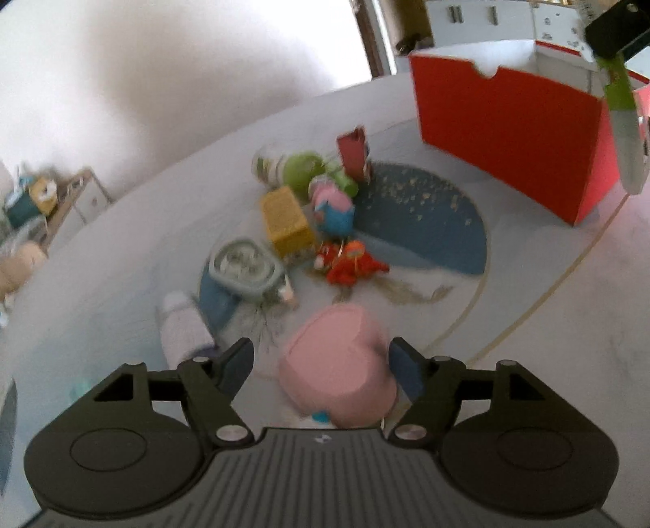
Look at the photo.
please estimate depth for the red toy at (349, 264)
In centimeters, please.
About 20.2 cm
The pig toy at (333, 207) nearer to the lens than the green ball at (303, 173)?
Yes
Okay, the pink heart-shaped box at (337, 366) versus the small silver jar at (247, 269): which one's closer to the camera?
The pink heart-shaped box
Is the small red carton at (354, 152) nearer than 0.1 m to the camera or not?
No
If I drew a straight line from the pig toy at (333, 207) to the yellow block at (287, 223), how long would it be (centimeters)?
About 3.7 cm
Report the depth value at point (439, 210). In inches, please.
About 9.2 in
